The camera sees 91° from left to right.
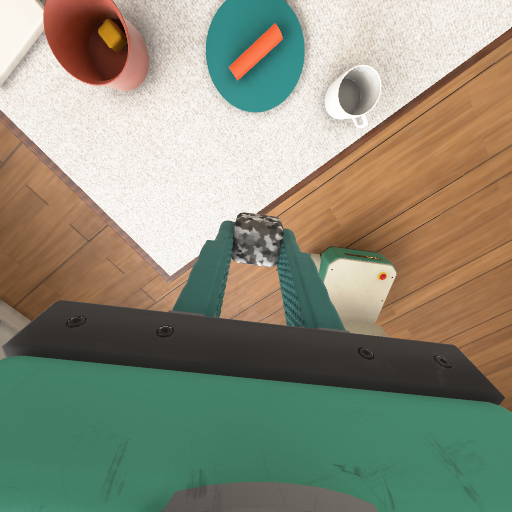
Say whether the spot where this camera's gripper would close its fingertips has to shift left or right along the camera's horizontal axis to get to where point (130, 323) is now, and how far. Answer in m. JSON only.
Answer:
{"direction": "left", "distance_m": 0.036}

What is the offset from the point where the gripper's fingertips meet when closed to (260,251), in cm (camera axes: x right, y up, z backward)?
(0.3, -1.1, 2.8)

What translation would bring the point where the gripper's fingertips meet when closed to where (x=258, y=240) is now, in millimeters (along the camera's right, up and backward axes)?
(2, -4, 31)

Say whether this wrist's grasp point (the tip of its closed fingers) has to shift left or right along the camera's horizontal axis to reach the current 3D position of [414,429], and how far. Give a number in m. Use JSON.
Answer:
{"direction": "right", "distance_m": 0.034}

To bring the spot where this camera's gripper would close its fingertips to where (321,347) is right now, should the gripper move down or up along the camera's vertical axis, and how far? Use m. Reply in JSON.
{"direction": "down", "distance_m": 0.041}

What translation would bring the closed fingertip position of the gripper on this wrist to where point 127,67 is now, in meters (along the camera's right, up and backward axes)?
(-0.207, 0.289, -0.196)

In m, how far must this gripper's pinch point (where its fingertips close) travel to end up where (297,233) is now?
1.226

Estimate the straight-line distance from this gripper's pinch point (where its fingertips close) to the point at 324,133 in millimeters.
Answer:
419

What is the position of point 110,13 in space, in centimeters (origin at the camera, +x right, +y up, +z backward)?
(-24.4, 40.6, -41.9)

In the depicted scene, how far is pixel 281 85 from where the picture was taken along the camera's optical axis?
0.476m

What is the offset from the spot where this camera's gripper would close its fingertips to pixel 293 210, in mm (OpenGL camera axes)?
(202, 231, -1143)

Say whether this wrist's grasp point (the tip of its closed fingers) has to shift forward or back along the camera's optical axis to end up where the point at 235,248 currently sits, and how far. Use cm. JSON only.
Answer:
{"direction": "back", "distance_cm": 2.8}

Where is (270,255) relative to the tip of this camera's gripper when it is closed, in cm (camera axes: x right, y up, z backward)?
(1.0, -1.4, 2.6)

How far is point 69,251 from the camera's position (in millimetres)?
1449

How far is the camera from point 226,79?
1.548 feet

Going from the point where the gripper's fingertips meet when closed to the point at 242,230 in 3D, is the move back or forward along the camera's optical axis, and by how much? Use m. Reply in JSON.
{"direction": "back", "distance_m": 0.034}

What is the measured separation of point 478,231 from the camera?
4.606 feet

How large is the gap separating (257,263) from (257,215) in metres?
0.036

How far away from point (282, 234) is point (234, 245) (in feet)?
0.115

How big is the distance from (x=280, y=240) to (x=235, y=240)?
0.032 m
